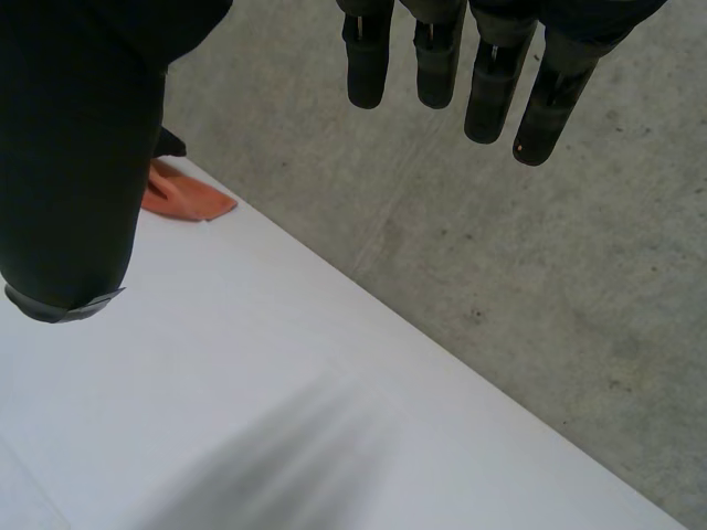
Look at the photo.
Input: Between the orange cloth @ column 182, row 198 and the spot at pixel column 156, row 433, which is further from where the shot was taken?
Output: orange cloth @ column 182, row 198
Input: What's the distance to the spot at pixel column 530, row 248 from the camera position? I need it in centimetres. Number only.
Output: 62.3
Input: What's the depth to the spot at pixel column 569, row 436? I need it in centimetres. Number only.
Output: 62.3
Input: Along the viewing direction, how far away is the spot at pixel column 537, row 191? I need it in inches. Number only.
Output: 24.1
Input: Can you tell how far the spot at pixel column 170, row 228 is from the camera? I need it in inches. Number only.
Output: 21.9
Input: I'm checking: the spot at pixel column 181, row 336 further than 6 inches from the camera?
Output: Yes
